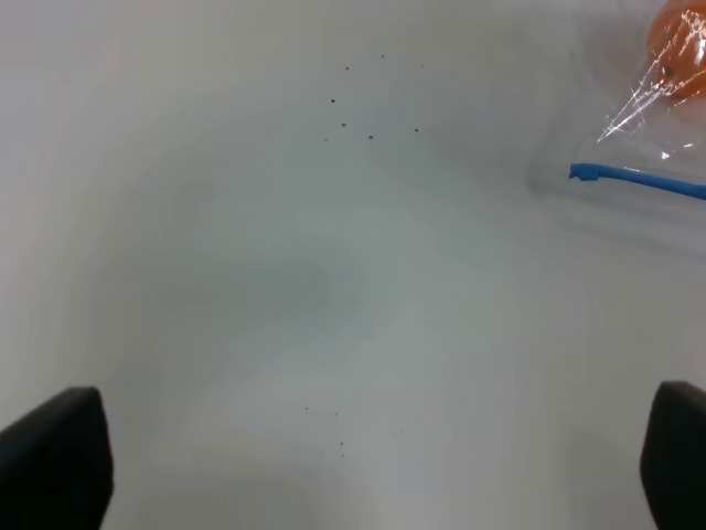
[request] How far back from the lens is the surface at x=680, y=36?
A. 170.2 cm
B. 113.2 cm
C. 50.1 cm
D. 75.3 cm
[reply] C. 50.1 cm
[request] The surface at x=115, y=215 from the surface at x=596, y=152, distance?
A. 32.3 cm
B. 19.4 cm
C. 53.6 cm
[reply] A. 32.3 cm
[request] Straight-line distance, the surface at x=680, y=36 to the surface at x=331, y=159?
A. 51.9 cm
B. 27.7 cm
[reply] B. 27.7 cm
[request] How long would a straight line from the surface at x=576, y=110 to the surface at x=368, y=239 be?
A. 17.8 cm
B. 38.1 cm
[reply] A. 17.8 cm
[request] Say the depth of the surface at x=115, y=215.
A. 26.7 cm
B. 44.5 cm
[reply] B. 44.5 cm
